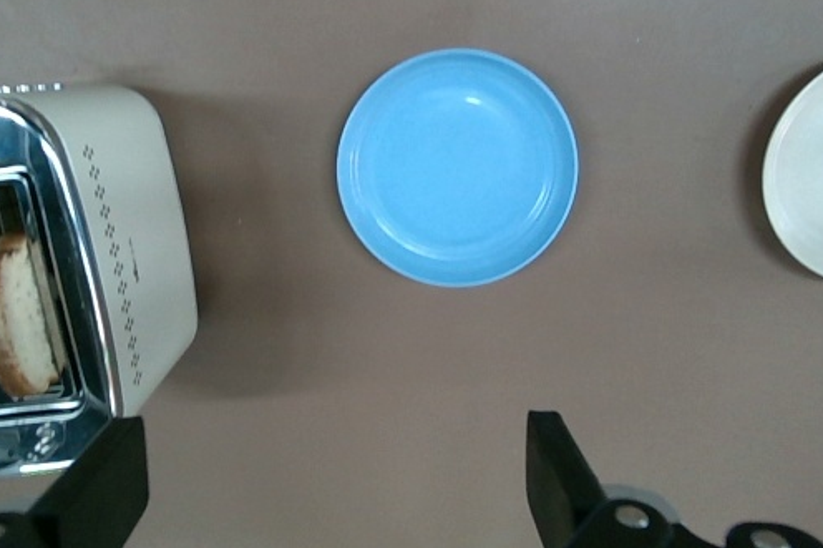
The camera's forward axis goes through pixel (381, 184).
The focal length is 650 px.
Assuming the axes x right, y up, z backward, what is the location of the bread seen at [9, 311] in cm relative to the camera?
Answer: (-21.6, -7.3, -36.9)
